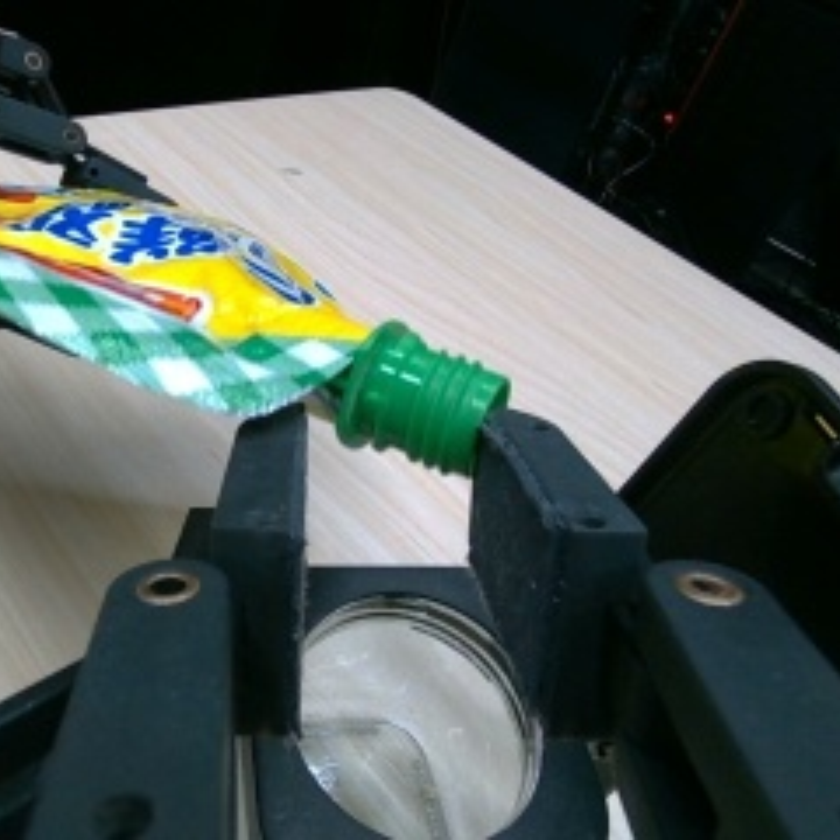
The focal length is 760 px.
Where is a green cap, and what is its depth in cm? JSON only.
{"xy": [418, 393], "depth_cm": 10.2}
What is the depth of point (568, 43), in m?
1.509
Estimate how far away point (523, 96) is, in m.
1.595
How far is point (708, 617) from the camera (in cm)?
6.5
